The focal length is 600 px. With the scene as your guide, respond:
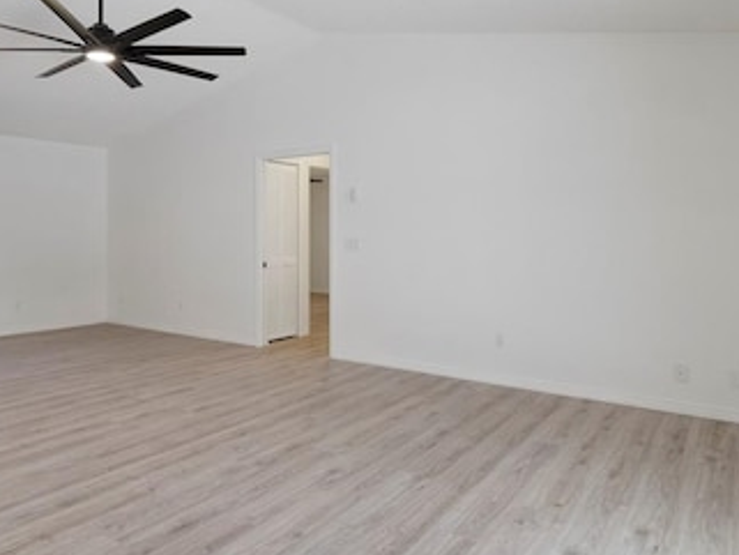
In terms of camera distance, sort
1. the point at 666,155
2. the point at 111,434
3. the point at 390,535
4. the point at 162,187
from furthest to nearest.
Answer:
1. the point at 162,187
2. the point at 666,155
3. the point at 111,434
4. the point at 390,535

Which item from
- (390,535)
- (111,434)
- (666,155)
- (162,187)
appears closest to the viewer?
(390,535)

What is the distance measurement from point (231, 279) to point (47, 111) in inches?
109

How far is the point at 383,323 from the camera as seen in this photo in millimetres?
5800

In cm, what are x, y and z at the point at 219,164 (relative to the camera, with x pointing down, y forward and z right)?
(-132, 678, -177)

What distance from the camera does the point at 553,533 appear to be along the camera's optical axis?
278cm

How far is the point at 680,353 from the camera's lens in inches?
180

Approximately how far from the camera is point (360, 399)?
15.4 ft

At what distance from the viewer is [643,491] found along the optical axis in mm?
3263

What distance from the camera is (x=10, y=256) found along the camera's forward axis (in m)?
7.03

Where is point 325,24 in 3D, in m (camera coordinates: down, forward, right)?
(-2.26, 5.22, -0.41)

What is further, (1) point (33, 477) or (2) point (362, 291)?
(2) point (362, 291)

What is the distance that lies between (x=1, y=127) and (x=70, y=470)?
511 cm

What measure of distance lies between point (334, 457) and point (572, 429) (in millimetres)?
1658

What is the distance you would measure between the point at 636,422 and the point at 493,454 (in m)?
1.30

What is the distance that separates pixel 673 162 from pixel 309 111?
130 inches

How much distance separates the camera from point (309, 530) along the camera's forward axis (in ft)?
8.78

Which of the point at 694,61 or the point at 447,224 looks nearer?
the point at 694,61

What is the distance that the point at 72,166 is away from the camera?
758 centimetres

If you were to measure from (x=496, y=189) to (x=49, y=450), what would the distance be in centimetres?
381

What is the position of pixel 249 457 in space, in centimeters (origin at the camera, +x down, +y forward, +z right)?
(103, 348, -71)

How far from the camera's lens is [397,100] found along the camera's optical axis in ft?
18.1

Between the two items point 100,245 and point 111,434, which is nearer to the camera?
point 111,434
